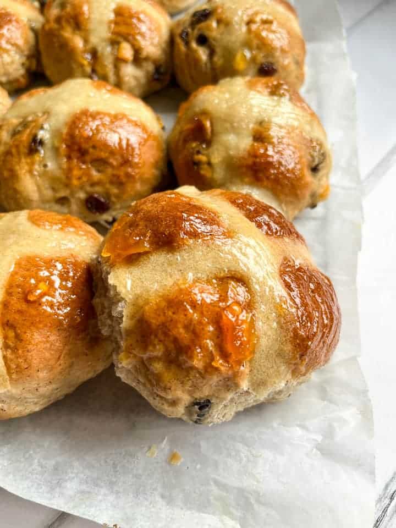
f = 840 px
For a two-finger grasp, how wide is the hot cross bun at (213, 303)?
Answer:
Around 76 mm.
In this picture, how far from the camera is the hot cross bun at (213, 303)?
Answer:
Around 251 mm.
